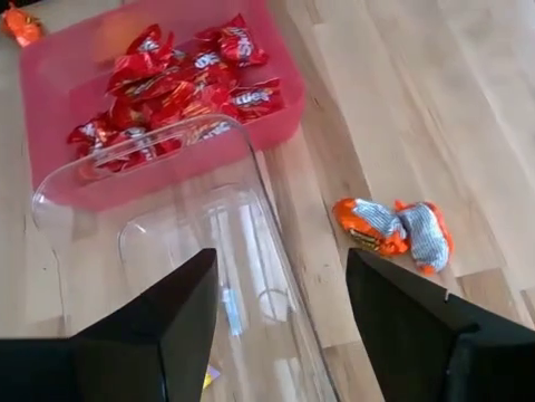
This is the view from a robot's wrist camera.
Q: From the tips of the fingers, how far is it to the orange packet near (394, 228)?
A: about 223 mm
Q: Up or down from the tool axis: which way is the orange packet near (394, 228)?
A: down
